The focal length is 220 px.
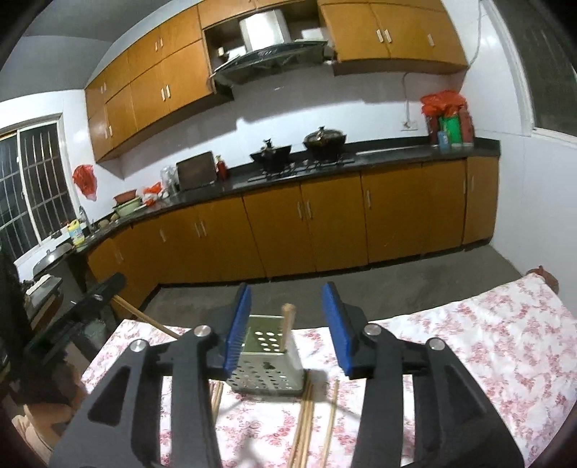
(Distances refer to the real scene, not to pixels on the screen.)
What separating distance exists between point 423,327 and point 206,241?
60.46 inches

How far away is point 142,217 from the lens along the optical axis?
1.602 meters

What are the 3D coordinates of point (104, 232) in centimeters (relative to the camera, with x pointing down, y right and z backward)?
(-1.8, -156.2, -141.4)

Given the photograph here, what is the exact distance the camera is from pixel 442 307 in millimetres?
369

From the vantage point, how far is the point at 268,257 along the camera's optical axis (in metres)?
1.591

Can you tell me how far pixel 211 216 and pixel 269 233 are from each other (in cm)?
43.2

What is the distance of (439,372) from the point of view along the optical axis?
5.2 cm

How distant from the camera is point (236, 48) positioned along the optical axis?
141.3cm

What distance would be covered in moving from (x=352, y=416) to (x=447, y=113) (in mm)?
1975

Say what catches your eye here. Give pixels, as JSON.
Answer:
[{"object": "pink floral cloth", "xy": [487, 342]}]

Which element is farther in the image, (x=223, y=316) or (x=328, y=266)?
(x=328, y=266)

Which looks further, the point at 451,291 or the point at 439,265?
the point at 439,265

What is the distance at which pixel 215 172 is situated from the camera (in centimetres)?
189.7

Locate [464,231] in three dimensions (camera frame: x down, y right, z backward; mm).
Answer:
(-24, 1341, -1279)

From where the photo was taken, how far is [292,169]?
1.456m

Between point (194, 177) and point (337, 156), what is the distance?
4.326 ft

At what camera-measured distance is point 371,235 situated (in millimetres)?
1416

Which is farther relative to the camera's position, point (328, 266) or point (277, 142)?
point (277, 142)
